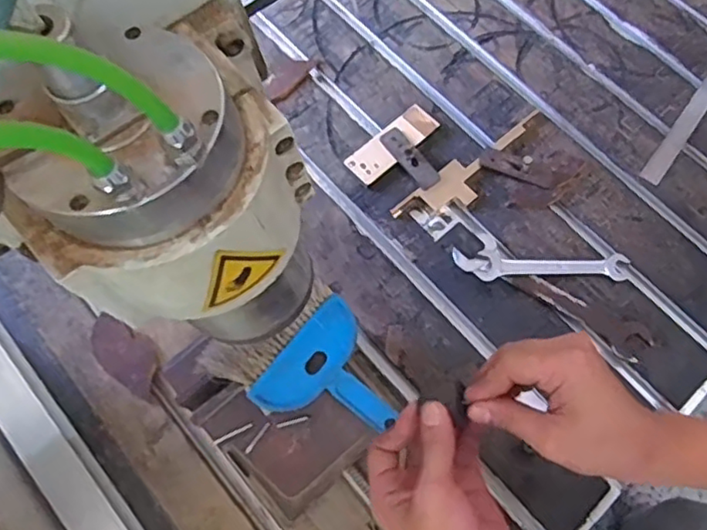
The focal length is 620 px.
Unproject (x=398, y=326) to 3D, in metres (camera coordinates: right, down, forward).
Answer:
(0.058, 0.072, 0.737)

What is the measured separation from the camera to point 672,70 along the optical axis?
0.812m

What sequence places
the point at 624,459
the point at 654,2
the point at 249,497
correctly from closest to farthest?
the point at 624,459
the point at 249,497
the point at 654,2

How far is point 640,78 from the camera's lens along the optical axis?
81.5 cm

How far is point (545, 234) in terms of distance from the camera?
0.756 metres

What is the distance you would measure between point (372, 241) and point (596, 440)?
0.464m

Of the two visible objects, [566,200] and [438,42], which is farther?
[438,42]

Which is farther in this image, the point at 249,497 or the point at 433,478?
the point at 249,497

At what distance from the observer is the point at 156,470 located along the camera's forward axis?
28.18 inches

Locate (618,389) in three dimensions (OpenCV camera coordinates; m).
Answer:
(0.167, 0.079, 0.367)

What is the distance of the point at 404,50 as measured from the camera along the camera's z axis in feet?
2.890

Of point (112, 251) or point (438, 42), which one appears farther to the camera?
point (438, 42)

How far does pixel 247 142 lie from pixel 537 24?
70.8cm

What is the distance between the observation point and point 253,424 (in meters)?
0.608

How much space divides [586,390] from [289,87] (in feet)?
2.154

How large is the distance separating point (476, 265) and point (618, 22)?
18.11 inches

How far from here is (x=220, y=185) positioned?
1.023ft

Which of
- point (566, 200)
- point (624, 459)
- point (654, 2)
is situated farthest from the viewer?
point (654, 2)

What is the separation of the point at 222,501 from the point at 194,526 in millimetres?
34

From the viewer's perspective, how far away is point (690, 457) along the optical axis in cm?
35.3

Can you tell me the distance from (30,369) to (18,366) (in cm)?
1.4

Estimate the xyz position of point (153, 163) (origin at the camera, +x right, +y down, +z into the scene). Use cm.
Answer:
(-8.2, -4.4, 28.0)

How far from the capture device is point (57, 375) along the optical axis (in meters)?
0.770
